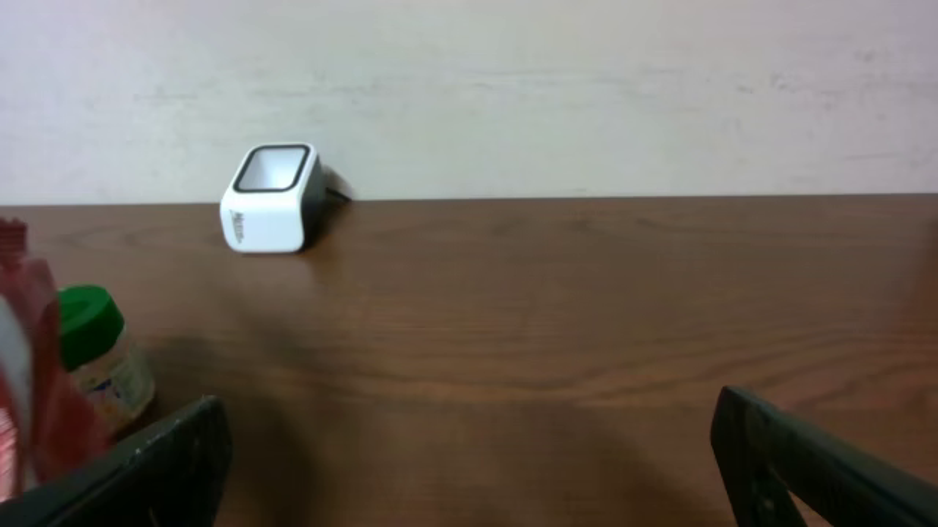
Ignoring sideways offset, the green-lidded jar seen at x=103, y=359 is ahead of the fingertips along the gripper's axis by 16.3 centimeters.
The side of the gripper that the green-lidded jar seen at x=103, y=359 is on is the left.
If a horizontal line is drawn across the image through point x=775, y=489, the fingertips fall above it.
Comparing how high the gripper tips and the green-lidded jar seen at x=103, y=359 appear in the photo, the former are lower.
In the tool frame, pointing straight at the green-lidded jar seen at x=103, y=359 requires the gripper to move down.
